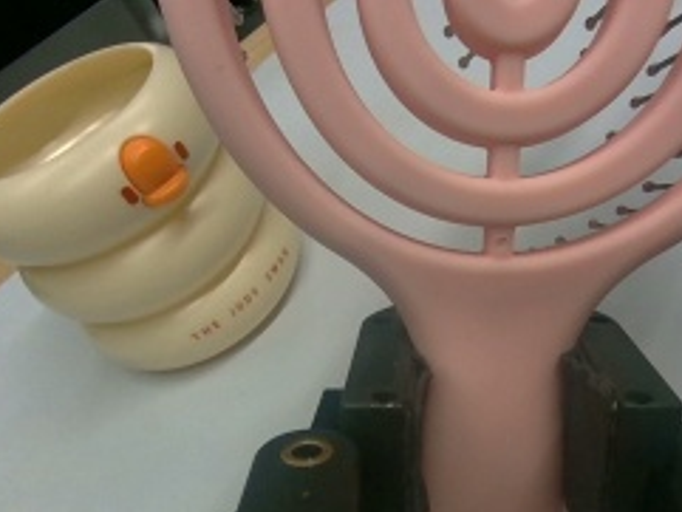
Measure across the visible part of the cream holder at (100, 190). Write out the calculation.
True size ≈ 12.8 cm
Edge pixels: (28, 89), (214, 355)
Size in pixels = sqrt((214 - 28)^2 + (355 - 89)^2) = 325 px
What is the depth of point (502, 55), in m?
0.073
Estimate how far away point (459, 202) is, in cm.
7.6
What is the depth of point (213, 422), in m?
0.239
